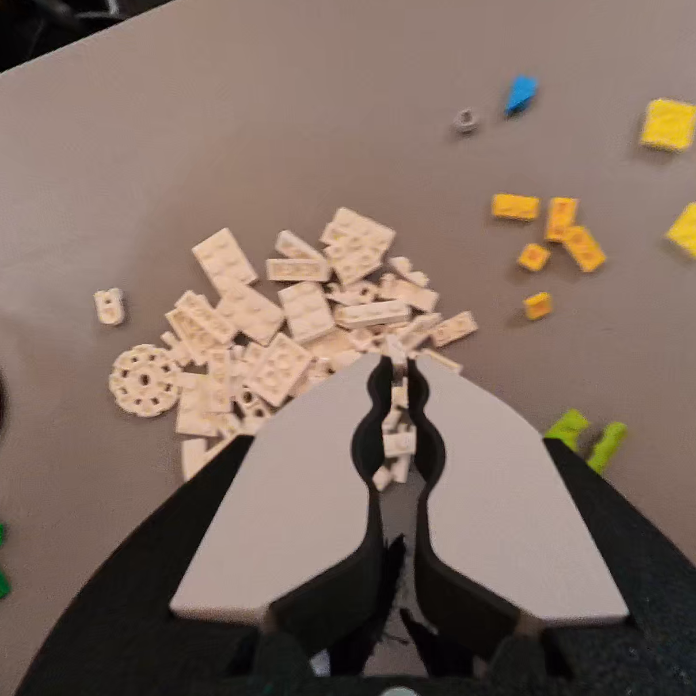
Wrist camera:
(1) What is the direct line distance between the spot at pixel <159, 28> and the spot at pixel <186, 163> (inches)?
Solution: roughly 2.3 inches
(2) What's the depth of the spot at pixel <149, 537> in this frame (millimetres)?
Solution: roughly 74 millimetres
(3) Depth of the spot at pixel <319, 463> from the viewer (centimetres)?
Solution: roughly 8.8 centimetres
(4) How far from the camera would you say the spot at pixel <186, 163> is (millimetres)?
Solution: roughly 207 millimetres
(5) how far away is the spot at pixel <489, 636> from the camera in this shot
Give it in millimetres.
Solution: roughly 63 millimetres
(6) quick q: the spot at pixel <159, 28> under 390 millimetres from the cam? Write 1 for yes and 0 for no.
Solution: 1
